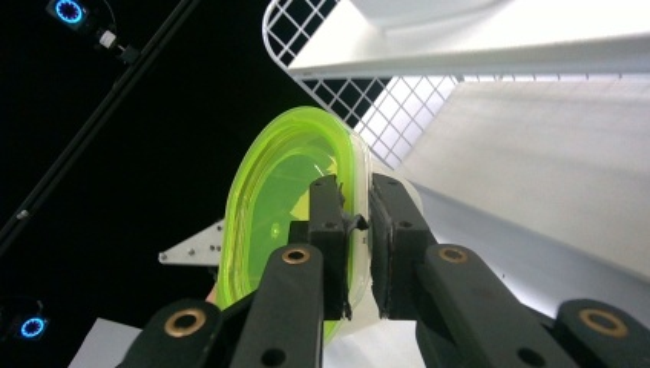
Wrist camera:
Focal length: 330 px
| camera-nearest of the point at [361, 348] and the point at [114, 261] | point at [361, 348] |
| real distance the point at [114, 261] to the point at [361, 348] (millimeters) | 1062 |
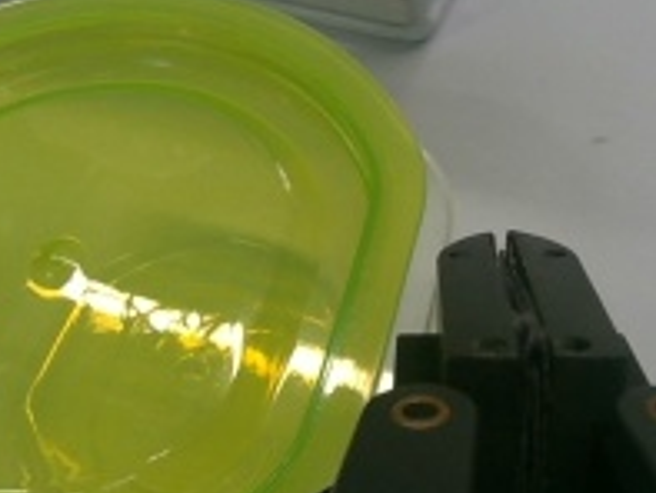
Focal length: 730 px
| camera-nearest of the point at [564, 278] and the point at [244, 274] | point at [564, 278] |
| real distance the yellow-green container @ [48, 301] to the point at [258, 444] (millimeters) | 68 |
